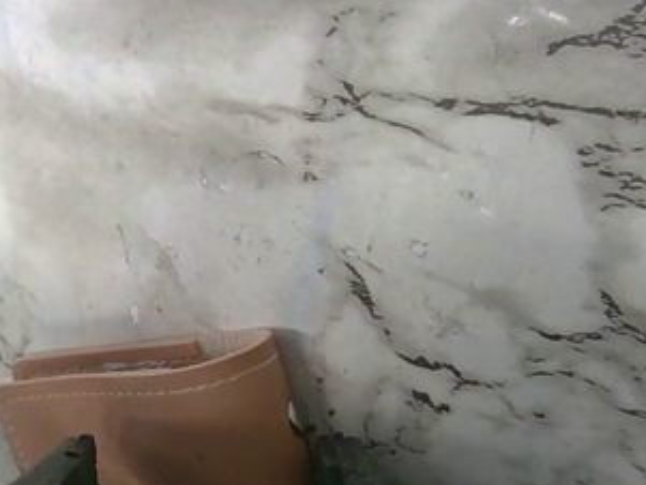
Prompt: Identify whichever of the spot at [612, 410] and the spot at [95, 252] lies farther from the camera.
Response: The spot at [95, 252].

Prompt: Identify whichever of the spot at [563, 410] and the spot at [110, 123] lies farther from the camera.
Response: The spot at [110, 123].

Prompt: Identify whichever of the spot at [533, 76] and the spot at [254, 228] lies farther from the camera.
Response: The spot at [254, 228].

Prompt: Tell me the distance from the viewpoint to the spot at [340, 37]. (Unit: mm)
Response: 129 mm.

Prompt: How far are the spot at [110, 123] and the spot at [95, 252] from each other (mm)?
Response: 27 mm.

